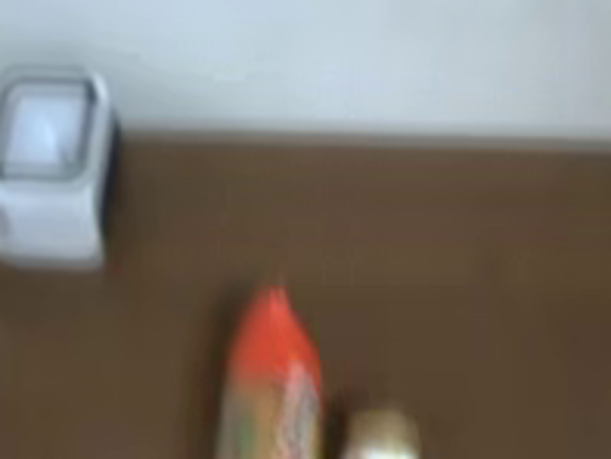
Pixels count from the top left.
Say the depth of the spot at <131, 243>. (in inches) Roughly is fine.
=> 31 inches
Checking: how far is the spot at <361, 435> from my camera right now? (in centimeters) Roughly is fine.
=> 62 centimeters
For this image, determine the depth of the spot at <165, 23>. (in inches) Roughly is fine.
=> 31 inches
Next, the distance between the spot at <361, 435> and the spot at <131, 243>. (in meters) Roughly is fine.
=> 0.26 meters
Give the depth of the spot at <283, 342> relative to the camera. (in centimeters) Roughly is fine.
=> 64 centimeters
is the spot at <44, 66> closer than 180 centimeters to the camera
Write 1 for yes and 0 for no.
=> 1
